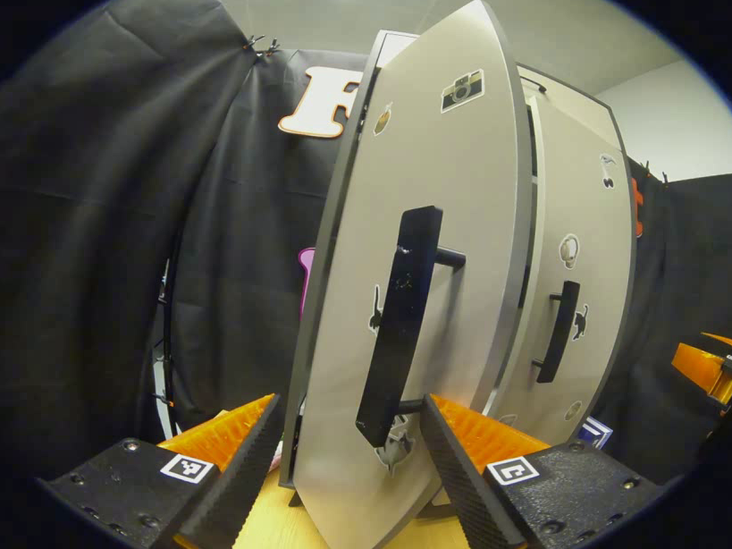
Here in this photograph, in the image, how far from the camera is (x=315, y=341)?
0.33 meters

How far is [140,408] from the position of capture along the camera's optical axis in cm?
45.5

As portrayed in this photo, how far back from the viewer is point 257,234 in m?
0.65

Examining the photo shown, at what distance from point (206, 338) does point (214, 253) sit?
23.5cm

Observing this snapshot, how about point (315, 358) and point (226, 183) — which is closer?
point (315, 358)

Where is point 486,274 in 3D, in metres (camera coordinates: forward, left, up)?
(0.131, -0.059, 0.000)

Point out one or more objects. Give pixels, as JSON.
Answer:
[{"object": "yellow wooden table", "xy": [284, 548]}]

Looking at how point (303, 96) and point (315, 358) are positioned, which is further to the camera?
point (303, 96)

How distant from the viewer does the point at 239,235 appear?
632 millimetres

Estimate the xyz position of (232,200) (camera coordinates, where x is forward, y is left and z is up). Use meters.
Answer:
(0.617, 0.320, 0.204)

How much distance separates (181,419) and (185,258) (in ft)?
1.62

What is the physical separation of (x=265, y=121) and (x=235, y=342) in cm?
67.0

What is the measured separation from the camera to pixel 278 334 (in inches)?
25.97

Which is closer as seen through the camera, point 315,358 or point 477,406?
point 477,406

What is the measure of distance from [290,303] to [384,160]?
491 millimetres

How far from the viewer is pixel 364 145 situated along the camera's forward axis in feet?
1.03

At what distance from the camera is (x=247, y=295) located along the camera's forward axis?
64.9 centimetres

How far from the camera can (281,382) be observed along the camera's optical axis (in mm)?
662
